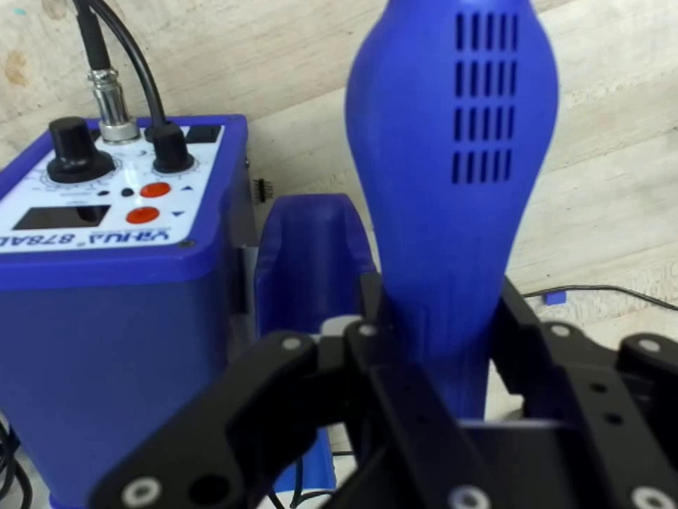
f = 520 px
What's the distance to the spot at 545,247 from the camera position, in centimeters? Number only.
34.4
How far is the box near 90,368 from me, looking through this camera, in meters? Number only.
0.192
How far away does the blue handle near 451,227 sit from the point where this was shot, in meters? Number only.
0.130
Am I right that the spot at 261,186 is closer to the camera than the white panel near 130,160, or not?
no
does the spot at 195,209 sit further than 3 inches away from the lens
yes
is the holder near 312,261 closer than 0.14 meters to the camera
no
